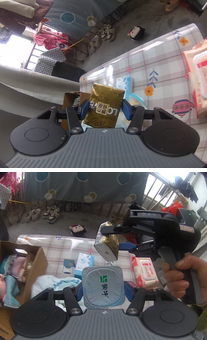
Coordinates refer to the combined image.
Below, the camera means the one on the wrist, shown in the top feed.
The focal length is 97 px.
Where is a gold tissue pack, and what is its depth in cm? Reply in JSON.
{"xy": [104, 105], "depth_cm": 12.3}
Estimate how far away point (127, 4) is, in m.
1.047
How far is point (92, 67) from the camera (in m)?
1.548
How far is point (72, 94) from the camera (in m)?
0.717
